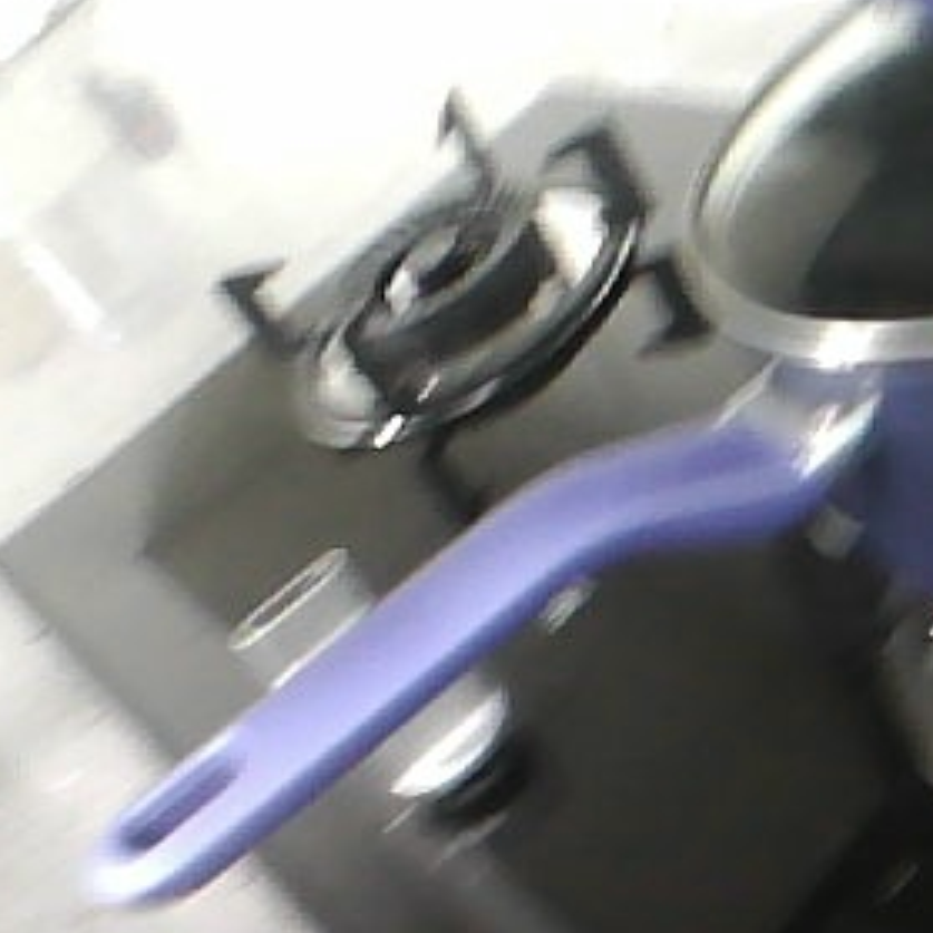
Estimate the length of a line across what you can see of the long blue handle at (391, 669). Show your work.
Real size: about 16.3 cm
Endpoints: (102, 845), (776, 435)
Apparent size = sqrt((776 - 102)^2 + (845 - 435)^2) = 789 px
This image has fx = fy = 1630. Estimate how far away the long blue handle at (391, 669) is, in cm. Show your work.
Depth = focal length * real size / apparent size = 1630 * 16.3 / 789 = 33.7 cm
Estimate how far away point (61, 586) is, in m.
0.770
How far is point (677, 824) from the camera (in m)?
0.474
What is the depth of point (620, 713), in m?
0.521
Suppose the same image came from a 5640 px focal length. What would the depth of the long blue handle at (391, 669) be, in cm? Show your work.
Depth = focal length * real size / apparent size = 5640 * 16.3 / 789 = 116.5 cm
